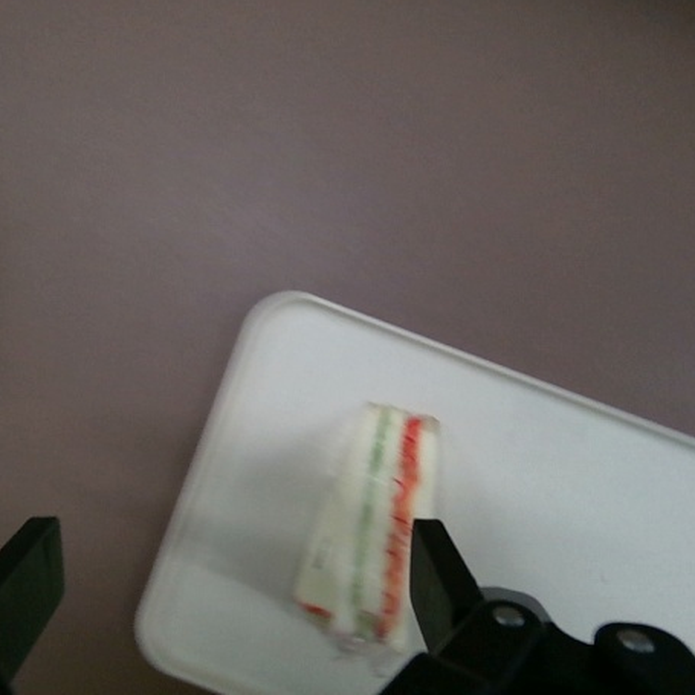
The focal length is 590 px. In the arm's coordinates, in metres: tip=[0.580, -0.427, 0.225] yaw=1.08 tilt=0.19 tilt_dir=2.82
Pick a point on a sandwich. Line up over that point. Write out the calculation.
Sandwich: pixel (374, 527)
Spot straight below the gripper: (276, 422)
Offset right in the image ≈ 0.060 m
Offset up in the image ≈ -0.060 m
Image right, in the arm's axes = (cos(yaw), sin(yaw)) = (cos(1.08), sin(1.08)) = (0.471, 0.882)
Image up, in the arm's axes = (-sin(yaw), cos(yaw)) = (-0.882, 0.471)
Move = offset right × image right + offset up × image up = 0.060 × (0.471, 0.882) + (-0.060) × (-0.882, 0.471) = (0.081, 0.025) m
Target = tip + move = (0.580, -0.427) + (0.081, 0.025) = (0.661, -0.402) m
Length of the move = √(0.081² + 0.025²) = 0.085 m
Lined up before moving (within 0.02 m)? 0.085 ≥ 0.02, so no
